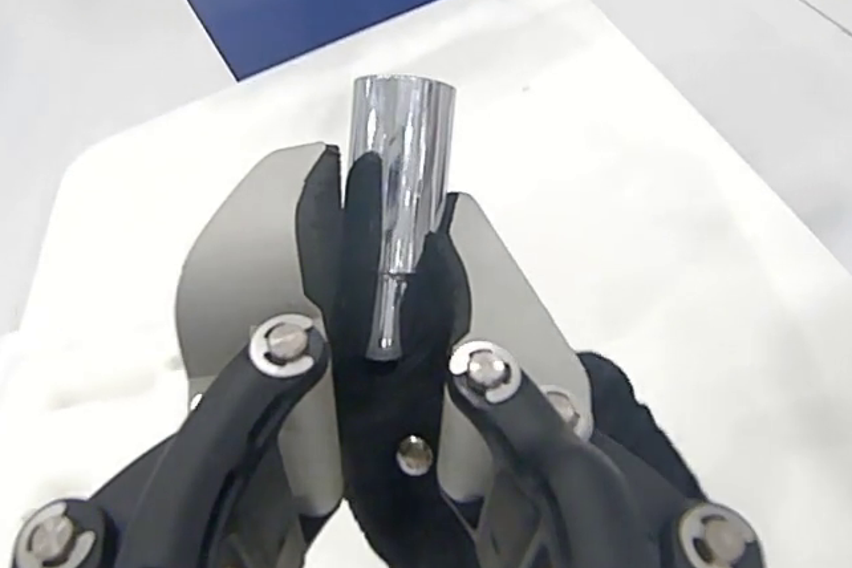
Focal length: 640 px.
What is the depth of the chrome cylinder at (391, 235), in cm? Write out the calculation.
True size: about 4.9 cm
Edges: (381, 358), (405, 74)
Size in pixels = sqrt((405 - 381)^2 + (358 - 74)^2) = 285 px
Depth = focal length * true size / size in pixels = 640 * 4.9 / 285 = 11.0 cm
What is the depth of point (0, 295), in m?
1.619
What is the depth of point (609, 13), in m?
1.611
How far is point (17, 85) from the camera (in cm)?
245.9
